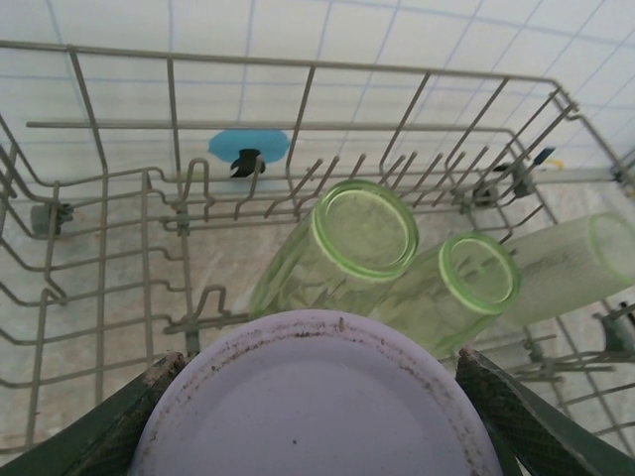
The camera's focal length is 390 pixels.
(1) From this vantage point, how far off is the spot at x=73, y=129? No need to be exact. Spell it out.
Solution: thirty-six centimetres
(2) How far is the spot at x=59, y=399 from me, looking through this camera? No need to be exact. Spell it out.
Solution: twenty-nine centimetres
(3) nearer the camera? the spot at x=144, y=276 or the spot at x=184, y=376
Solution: the spot at x=184, y=376
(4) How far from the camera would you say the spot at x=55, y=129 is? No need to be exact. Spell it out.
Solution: thirty-five centimetres
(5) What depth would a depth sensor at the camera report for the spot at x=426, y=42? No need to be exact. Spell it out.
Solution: thirty-seven centimetres
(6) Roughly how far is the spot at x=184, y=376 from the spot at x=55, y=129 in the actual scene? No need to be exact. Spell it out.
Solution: thirty-seven centimetres
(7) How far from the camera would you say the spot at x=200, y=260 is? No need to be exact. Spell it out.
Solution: thirty-seven centimetres
